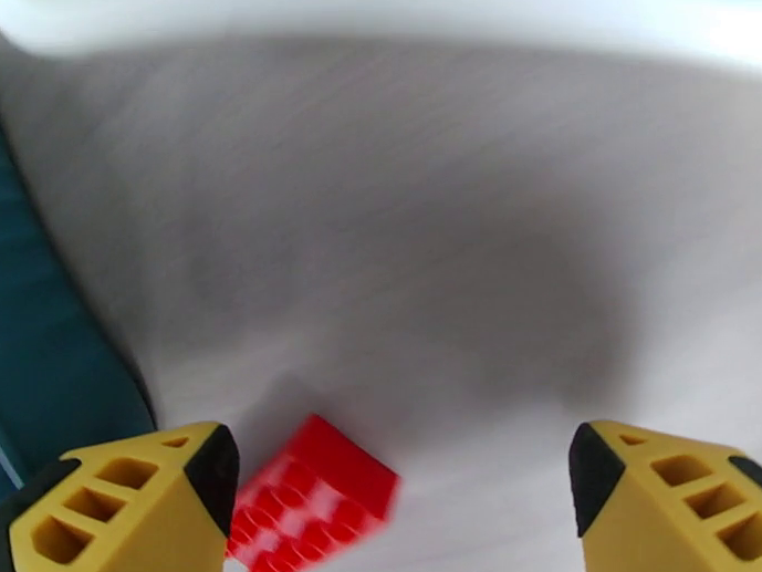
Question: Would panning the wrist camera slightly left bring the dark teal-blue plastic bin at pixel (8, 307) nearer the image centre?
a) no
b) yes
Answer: b

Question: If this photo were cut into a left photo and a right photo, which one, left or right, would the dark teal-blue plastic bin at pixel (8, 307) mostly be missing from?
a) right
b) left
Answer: a

